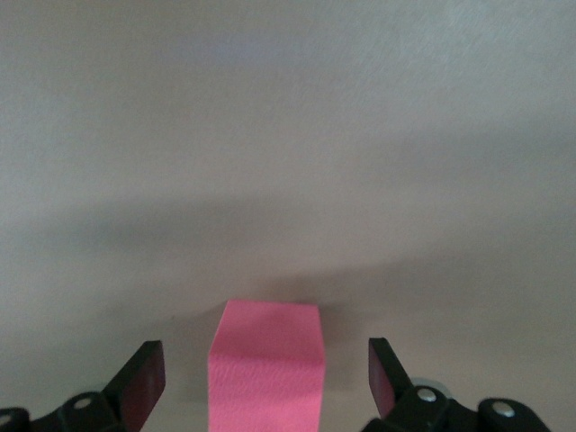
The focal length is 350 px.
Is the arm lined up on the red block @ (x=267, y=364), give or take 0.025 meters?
Yes.
